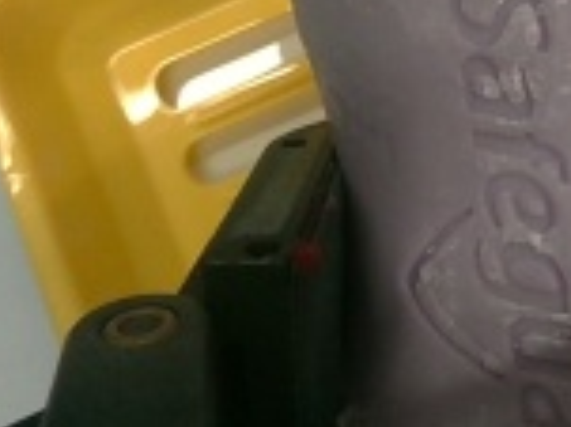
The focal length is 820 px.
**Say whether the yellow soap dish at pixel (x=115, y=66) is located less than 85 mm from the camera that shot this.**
no

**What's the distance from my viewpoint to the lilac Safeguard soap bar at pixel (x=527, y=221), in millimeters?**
I'd estimate 67 mm.

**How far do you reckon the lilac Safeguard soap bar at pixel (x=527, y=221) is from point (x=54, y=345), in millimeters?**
The distance is about 144 mm.

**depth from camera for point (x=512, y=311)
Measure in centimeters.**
It's 6.8 cm away.

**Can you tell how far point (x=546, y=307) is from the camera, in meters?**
Looks like 0.068 m.

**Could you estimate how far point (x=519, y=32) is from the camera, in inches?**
About 2.6 in from the camera.

